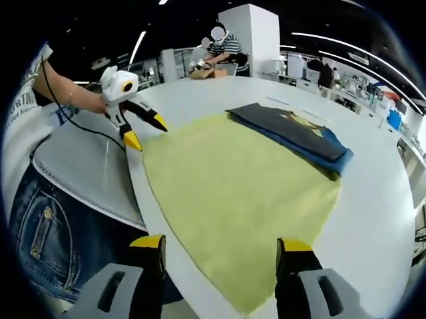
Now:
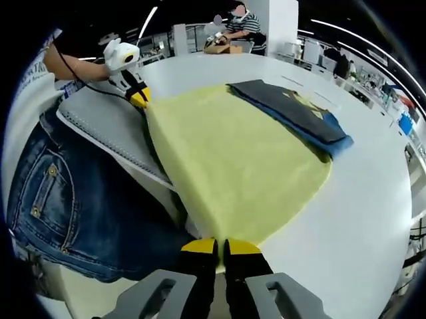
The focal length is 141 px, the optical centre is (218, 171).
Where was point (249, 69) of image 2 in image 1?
[234, 93]
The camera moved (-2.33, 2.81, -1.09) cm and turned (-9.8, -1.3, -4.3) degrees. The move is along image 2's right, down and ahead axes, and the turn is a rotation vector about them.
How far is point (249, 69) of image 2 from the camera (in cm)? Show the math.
Match in image 1: (234, 93)
Lens distortion: too large to triangulate
Estimated depth ≈ 50.5 cm
